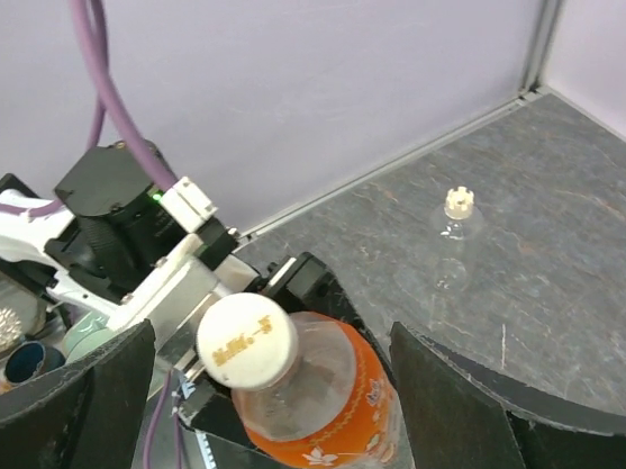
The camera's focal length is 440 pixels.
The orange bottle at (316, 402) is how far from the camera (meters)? About 0.151 meters.
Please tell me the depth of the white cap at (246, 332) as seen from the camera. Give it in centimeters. About 13.2 centimeters.
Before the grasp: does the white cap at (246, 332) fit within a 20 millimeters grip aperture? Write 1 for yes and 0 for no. 0
